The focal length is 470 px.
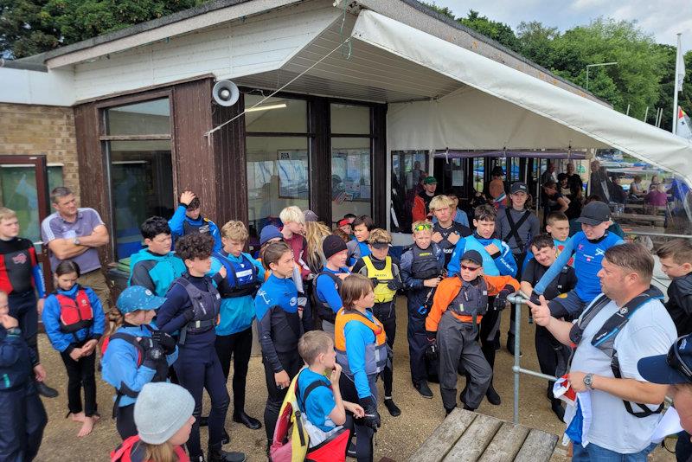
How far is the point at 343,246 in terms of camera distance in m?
3.94

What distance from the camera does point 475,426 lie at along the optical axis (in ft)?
10.2

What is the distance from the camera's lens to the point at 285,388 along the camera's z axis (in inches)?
143

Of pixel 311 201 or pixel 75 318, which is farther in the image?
pixel 311 201

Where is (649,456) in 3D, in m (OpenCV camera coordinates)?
(2.35, 1.75, 3.69)

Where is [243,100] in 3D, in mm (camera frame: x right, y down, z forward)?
(-1319, -1676, 6109)

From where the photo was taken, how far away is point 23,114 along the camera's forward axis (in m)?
6.87

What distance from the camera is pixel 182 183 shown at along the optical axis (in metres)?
6.09

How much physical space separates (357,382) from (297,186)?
4.66 meters

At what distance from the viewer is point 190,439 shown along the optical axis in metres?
3.44

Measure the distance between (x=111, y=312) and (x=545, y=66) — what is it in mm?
38902

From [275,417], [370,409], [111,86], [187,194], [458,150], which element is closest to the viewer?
[370,409]

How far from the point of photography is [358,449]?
3277mm

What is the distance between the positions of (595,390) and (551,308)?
188cm

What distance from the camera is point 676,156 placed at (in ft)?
12.0

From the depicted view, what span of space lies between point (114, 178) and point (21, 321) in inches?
129

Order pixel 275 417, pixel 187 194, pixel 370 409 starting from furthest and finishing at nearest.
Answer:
pixel 187 194 → pixel 275 417 → pixel 370 409

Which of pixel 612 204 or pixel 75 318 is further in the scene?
pixel 612 204

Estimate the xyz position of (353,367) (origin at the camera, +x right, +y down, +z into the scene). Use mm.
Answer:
(49, 900, 3137)

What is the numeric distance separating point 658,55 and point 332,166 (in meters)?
52.9

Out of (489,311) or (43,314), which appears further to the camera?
(489,311)

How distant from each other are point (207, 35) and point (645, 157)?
4.74 meters

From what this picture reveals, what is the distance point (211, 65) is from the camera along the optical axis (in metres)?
5.62
